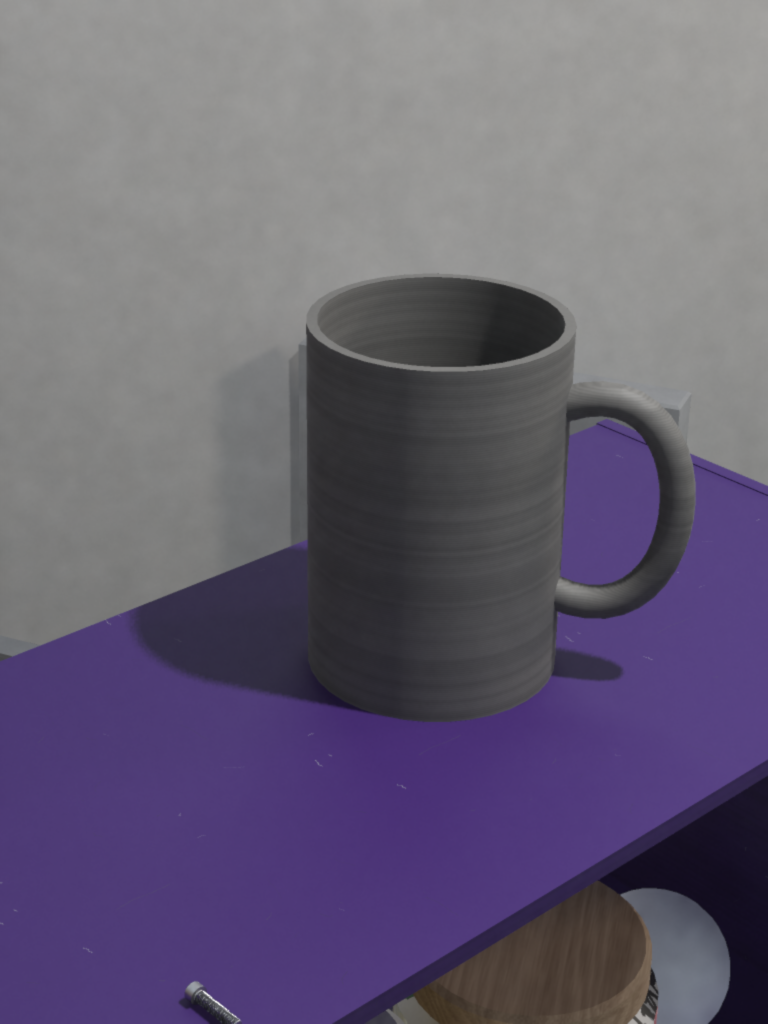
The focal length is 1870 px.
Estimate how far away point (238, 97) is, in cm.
250.7
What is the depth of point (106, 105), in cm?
248.2
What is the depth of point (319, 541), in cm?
52.7
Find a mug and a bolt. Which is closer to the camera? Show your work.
Mug: pixel (457, 493), depth ≈ 49.7 cm
Bolt: pixel (209, 1003), depth ≈ 42.0 cm
Compare the depths: 42.0 < 49.7
Closer: bolt
